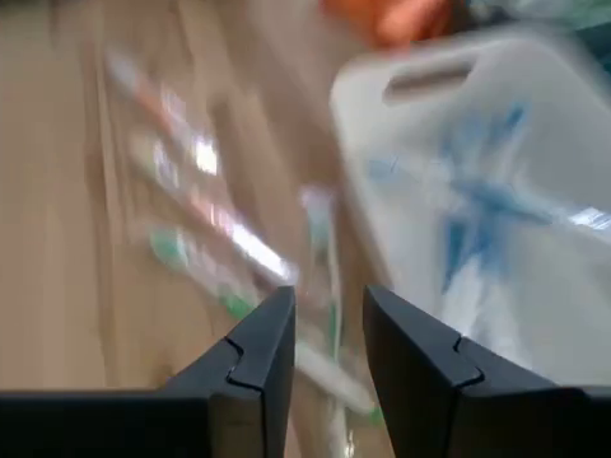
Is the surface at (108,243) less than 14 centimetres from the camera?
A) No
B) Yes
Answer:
A
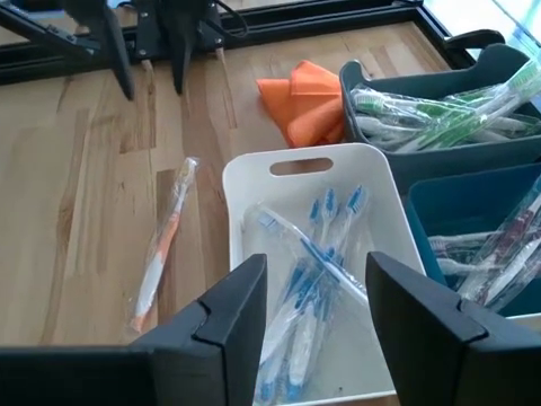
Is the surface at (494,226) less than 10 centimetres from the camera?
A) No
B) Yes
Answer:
A
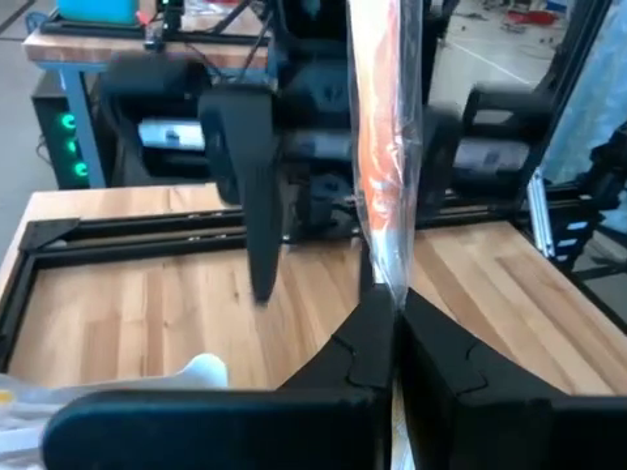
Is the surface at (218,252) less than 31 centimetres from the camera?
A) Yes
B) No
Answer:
B
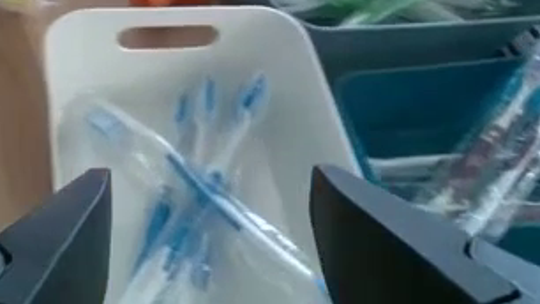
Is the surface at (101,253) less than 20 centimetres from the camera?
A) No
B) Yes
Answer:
B
